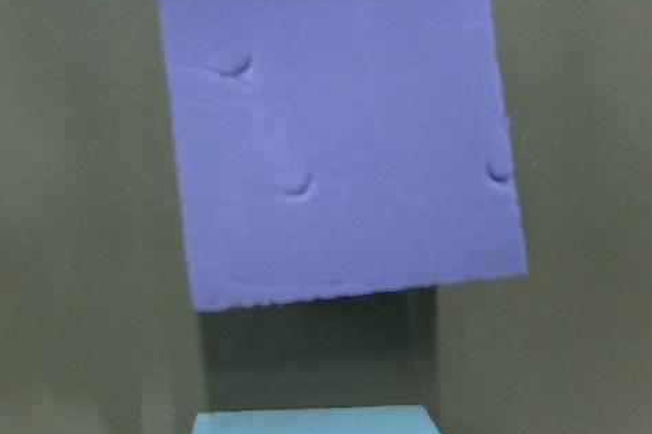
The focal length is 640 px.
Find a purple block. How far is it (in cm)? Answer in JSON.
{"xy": [341, 123], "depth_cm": 11.6}
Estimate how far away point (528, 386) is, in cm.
17.5
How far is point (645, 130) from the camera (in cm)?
17.7
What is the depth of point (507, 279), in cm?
17.6
